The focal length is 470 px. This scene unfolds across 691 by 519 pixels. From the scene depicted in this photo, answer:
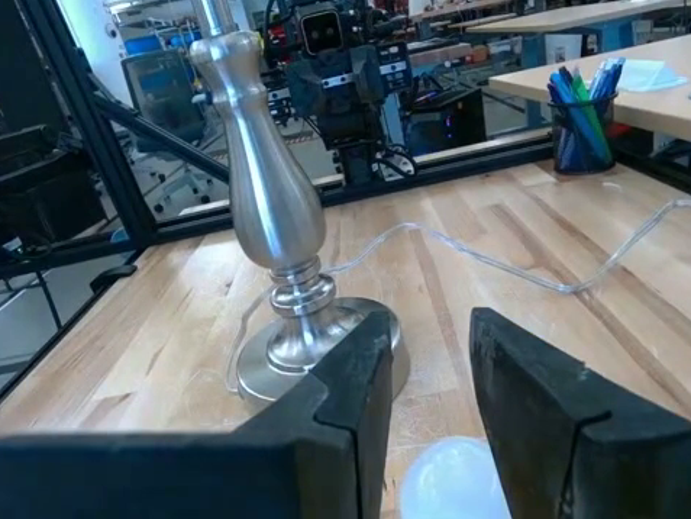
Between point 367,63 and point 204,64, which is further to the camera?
point 367,63

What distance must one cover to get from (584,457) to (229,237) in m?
0.717

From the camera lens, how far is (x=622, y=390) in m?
0.065

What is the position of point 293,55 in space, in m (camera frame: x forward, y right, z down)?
(0.556, -0.060, -0.239)

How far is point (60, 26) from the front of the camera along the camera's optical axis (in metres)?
0.661

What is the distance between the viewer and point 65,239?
2.757 feet

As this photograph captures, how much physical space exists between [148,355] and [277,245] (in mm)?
260

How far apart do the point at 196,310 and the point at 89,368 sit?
0.115m

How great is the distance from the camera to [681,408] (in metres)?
0.257

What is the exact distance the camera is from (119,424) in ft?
1.275

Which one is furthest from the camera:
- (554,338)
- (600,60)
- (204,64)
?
(600,60)

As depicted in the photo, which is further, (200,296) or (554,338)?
(200,296)

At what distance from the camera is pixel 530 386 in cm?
7.0

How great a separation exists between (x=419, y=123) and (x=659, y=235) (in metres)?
2.226

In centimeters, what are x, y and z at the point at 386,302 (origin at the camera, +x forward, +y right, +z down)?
(45.1, 4.0, 4.1)

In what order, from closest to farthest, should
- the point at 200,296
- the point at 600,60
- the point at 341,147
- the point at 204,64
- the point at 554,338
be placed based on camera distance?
the point at 204,64
the point at 554,338
the point at 200,296
the point at 341,147
the point at 600,60

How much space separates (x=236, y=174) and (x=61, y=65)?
1.814 feet

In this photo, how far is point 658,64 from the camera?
2.229 feet

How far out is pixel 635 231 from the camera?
449mm

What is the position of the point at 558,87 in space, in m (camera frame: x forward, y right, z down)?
(0.591, 0.280, -0.226)

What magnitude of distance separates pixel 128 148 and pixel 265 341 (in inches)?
20.38

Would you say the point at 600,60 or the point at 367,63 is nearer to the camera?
the point at 367,63

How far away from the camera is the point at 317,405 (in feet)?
0.211
